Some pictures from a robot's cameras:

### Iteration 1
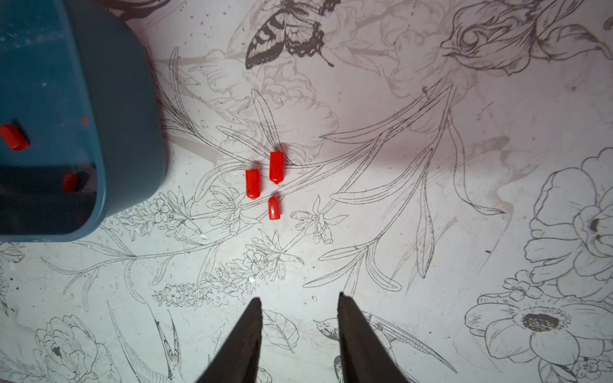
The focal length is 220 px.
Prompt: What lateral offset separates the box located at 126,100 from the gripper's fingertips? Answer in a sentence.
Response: Relative to the jaws, the side-to-side position of the box located at 126,100 is 0.121 meters to the left.

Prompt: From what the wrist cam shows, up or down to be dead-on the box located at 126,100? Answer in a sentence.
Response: In this camera frame, the fingers aim at the box located at 126,100 once they move up.


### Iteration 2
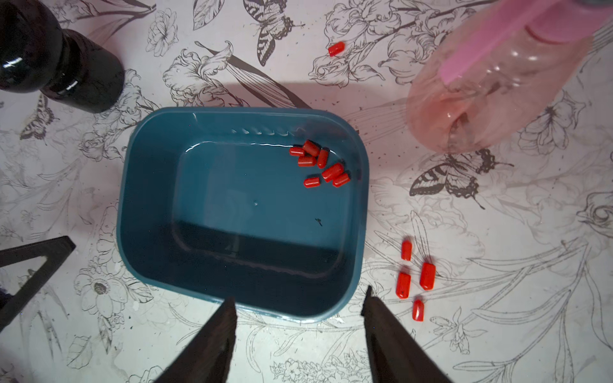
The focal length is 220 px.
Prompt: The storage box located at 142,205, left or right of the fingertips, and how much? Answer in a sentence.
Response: In the left-right direction, the storage box located at 142,205 is displaced from the claw by 0.182 meters to the left.


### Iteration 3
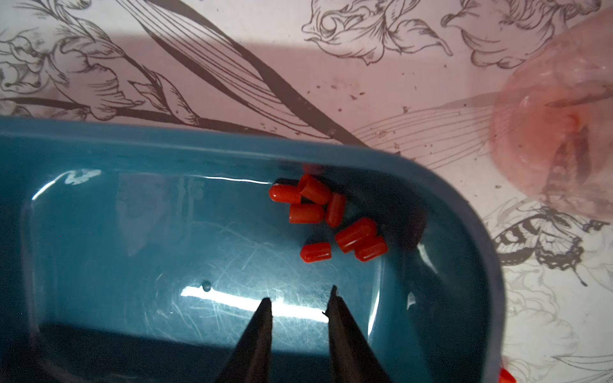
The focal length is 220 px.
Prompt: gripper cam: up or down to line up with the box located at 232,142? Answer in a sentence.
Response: Going by the hand-eye camera, the hand must shift toward the box located at 232,142 up.

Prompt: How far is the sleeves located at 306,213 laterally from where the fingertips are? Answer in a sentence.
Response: Measured sideways from the fingers, the position of the sleeves located at 306,213 is 0.002 meters to the right.


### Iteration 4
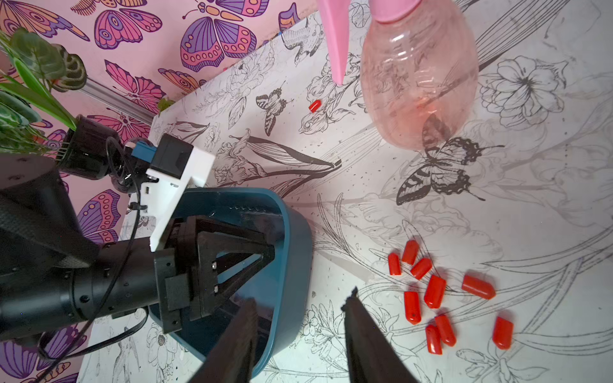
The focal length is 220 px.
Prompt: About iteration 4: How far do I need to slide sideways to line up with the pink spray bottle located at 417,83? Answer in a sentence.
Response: Relative to the jaws, the side-to-side position of the pink spray bottle located at 417,83 is 0.078 meters to the right.

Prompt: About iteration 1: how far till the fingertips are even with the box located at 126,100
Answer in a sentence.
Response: The axial distance from the jaws to the box located at 126,100 is 0.093 meters.

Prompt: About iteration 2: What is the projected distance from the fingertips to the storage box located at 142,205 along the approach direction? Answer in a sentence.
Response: Looking down the gripper's axis, the fingertips are behind the storage box located at 142,205 by 0.147 meters.

